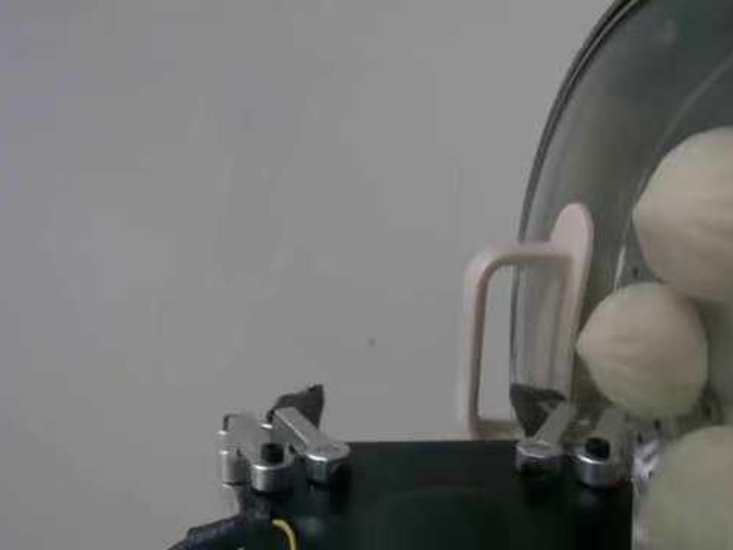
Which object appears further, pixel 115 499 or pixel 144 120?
pixel 115 499

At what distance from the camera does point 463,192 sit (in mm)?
501

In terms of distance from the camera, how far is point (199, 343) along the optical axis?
528mm

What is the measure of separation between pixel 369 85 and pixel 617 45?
11.70 inches

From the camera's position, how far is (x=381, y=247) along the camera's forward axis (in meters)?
0.509

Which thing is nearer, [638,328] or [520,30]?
[638,328]

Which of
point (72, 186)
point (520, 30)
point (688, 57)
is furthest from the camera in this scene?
point (72, 186)

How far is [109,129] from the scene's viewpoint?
1.684 feet

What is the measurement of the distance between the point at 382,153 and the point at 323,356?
0.219 m

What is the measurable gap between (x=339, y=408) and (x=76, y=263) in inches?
12.37

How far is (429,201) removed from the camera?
0.503 meters

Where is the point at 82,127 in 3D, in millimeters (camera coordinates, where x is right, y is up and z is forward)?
(-288, 149, 514)

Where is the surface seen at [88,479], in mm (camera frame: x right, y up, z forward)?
(-305, -224, 549)

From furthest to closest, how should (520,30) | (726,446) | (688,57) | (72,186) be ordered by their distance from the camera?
(72,186) → (520,30) → (688,57) → (726,446)

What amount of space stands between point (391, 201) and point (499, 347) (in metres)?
0.189

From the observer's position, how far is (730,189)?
0.184 metres

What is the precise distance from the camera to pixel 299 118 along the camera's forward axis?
1.646 ft

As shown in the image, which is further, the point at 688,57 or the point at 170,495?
the point at 170,495

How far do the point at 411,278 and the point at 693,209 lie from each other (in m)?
0.331

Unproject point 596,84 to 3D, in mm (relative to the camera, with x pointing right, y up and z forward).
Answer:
(122, 101, 255)

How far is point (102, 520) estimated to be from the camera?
0.554 metres

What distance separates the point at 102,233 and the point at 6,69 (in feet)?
0.610

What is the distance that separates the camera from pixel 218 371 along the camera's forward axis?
0.530 meters
